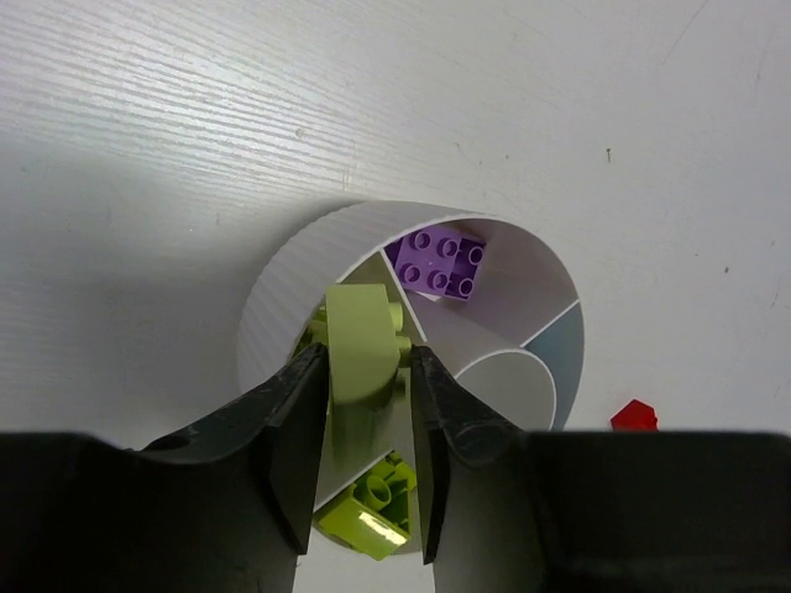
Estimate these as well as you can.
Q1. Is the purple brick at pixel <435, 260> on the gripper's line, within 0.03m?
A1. no

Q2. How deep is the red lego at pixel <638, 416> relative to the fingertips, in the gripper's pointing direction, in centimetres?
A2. 10.3

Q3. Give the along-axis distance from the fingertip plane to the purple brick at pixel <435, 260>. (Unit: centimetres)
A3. 8.0

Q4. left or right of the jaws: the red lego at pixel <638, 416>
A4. right

